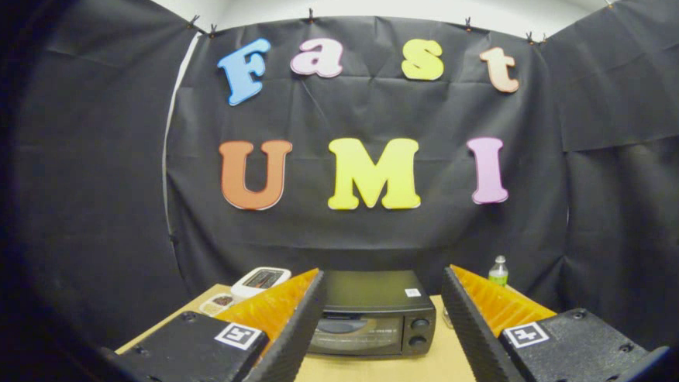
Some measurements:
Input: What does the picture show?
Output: A gripper's two jaws face a table holding a black oven, a bottle and a white object, with colourful letters on a black curtain behind.
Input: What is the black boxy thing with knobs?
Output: a toaster oven
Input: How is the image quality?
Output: slightly soft, with wide-angle distortion
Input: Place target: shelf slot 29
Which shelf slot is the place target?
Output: slot 29
Input: Checking: how far is the plastic bottle near (x=498, y=270) from my camera right now?
Output: 22.2in
